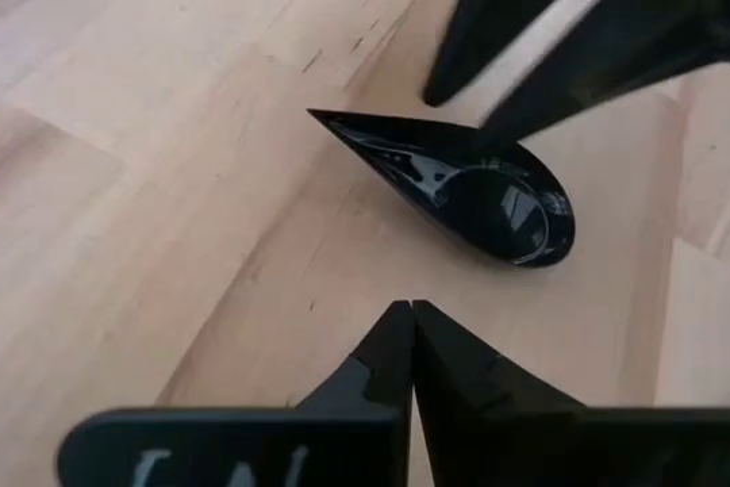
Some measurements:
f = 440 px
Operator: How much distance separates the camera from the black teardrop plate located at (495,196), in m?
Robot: 0.141 meters.
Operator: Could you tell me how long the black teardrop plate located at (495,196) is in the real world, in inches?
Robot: 3.2 inches.
